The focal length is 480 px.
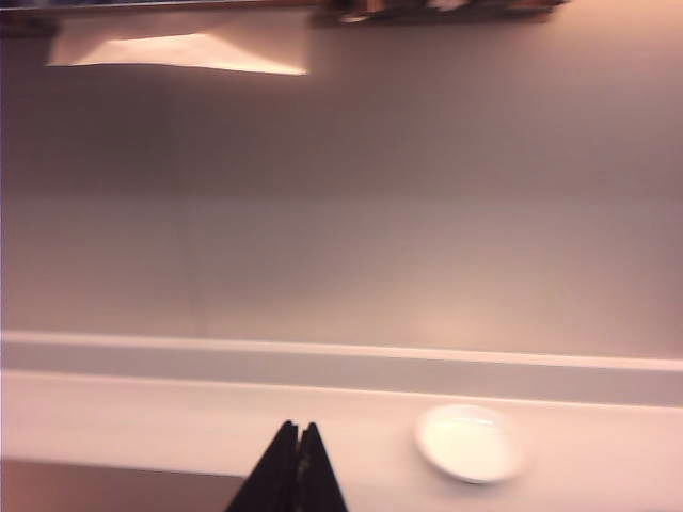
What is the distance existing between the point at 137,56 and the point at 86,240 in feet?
0.81

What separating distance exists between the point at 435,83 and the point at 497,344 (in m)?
0.30

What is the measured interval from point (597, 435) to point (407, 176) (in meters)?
0.33

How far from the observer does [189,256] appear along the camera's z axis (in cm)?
56.2

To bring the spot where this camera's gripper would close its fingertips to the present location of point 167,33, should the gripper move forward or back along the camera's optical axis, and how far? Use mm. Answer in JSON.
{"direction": "forward", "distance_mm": 319}

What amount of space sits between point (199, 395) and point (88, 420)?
119 millimetres

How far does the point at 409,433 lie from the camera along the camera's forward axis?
514 millimetres

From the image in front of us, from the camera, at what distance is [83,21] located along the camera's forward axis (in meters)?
0.42

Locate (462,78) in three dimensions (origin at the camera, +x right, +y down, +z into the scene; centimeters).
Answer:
(11.0, -16.8, 46.4)

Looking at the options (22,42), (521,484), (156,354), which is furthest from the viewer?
(156,354)

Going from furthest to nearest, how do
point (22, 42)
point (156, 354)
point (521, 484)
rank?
point (156, 354) → point (22, 42) → point (521, 484)

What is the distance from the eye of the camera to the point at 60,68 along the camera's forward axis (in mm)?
498

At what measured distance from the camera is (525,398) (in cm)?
56.3

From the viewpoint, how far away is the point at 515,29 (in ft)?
1.45

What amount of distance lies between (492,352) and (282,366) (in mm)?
249

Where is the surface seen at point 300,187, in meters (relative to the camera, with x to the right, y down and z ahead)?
(-0.051, -0.072, 0.520)

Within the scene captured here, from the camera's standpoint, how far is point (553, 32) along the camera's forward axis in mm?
442

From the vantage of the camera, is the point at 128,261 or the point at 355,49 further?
the point at 128,261

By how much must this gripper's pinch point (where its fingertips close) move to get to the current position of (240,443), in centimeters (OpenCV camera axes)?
(-10.2, 15.8, 40.8)

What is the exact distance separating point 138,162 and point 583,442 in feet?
1.81

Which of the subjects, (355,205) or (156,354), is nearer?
(355,205)

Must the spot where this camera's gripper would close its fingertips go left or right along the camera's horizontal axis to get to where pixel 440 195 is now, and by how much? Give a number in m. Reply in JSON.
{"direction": "right", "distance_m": 0.106}

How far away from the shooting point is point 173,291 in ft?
1.90

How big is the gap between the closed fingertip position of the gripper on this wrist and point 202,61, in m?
0.40

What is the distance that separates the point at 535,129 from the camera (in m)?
0.47

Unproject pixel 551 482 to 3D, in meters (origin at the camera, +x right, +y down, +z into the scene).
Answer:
(0.188, 0.211, 0.451)

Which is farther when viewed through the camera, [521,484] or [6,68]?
[6,68]
